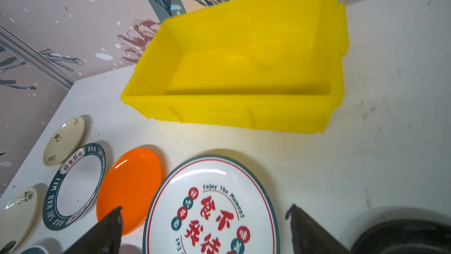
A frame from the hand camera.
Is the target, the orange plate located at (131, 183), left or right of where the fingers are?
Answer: left
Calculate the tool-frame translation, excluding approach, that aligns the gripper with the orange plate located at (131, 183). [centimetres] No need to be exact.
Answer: left: 16; down: 18
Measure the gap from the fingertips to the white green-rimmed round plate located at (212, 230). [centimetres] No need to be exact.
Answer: 19
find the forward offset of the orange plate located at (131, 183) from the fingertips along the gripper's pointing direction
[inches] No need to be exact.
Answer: 8
